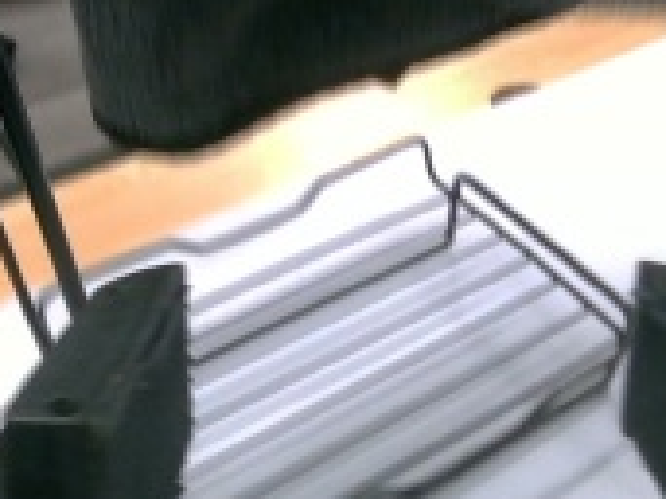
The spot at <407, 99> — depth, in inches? I'd estimate 21.4 inches.
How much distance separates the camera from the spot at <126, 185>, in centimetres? The spot at <126, 185> sits about 48.2 centimetres away.
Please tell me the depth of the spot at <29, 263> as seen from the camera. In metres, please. Estimated at 0.422 metres.
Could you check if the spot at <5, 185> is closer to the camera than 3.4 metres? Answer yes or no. yes
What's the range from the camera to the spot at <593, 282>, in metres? Somewhere near 0.372 metres.
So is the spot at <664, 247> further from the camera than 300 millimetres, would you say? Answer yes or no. yes
